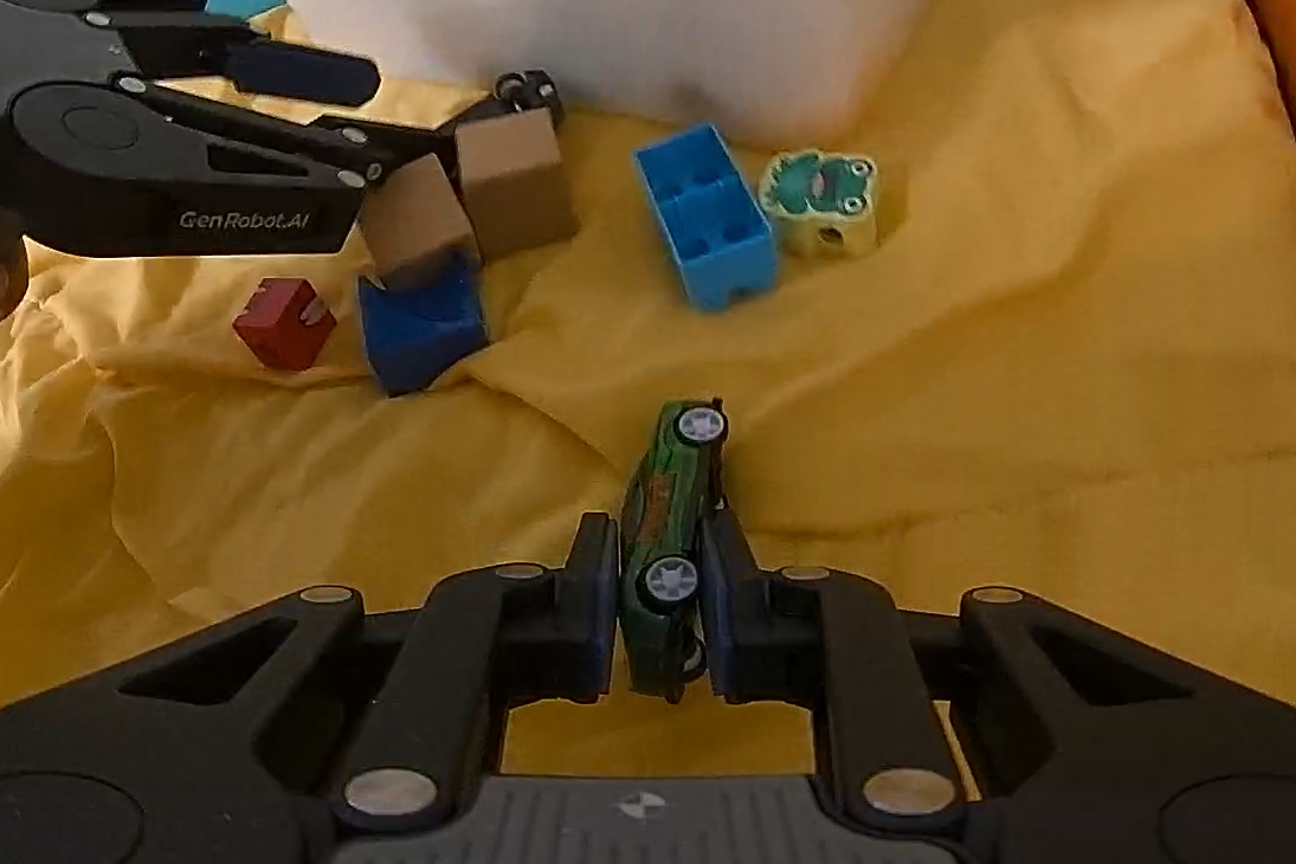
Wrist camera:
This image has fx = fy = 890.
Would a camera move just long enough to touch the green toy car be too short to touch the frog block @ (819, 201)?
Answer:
yes
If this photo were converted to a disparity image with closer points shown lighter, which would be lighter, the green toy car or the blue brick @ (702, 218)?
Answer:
the green toy car
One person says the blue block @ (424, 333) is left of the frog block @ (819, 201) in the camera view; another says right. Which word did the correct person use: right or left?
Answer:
left
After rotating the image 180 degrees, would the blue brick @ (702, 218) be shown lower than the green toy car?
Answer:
yes
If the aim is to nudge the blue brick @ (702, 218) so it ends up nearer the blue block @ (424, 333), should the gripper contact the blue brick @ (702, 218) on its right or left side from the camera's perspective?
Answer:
right
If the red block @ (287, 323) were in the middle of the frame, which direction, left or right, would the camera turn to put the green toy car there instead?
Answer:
right
